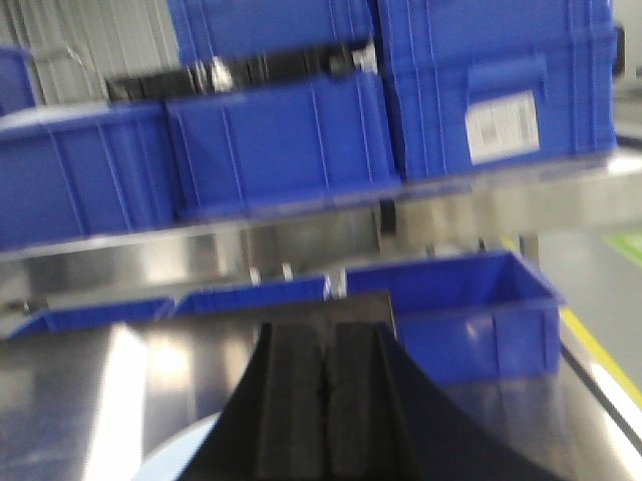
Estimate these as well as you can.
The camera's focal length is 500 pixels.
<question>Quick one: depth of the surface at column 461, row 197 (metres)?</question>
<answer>0.592 metres from the camera.</answer>
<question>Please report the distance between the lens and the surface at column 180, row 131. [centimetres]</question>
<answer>The camera is 71.2 centimetres from the surface at column 180, row 131.</answer>
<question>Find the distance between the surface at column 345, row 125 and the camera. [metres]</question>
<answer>About 0.687 metres from the camera.</answer>
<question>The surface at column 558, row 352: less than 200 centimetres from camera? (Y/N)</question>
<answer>Y</answer>
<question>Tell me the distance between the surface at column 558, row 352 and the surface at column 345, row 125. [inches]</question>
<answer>Roughly 31.8 inches.</answer>
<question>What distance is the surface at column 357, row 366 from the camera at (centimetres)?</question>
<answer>About 10.3 centimetres from the camera.</answer>
